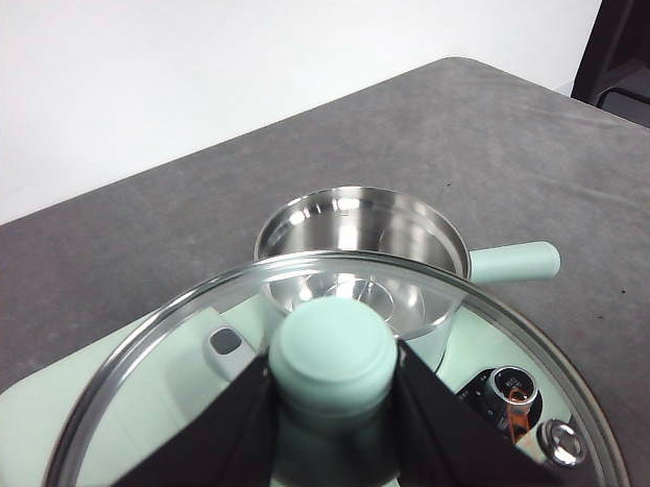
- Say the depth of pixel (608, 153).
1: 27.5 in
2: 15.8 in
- 1
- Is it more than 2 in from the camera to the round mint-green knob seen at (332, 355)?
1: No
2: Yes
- 2
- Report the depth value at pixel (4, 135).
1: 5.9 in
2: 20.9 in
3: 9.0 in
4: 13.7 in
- 2
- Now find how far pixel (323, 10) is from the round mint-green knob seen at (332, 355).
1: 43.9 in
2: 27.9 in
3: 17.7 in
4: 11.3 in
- 2
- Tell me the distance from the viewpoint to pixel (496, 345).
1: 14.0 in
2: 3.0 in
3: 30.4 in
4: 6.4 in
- 4
